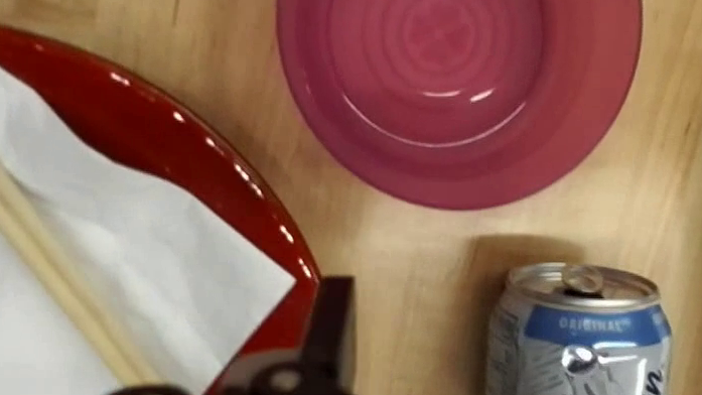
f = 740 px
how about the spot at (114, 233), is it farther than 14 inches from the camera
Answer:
no
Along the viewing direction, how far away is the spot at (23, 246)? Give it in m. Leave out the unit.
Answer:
0.254
